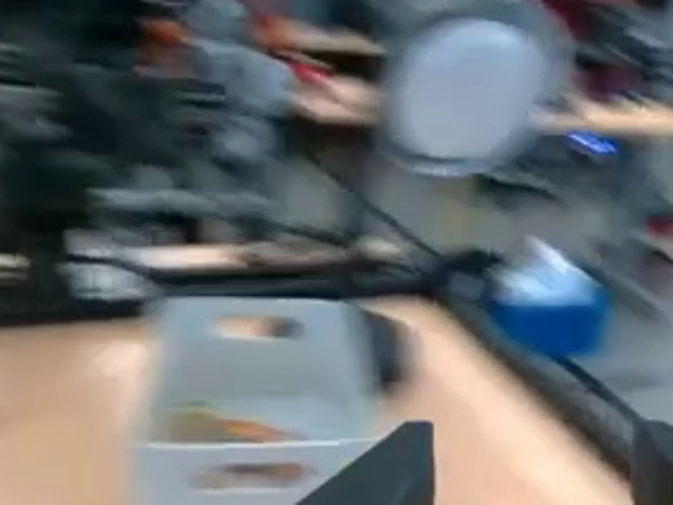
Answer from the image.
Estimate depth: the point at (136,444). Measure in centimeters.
The point at (136,444) sits about 40.1 cm away.
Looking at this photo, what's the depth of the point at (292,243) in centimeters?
The depth is 90.1 cm.
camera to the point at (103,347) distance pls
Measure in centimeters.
67.0 cm from the camera.
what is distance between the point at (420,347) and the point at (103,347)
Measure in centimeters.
approx 27.0 cm
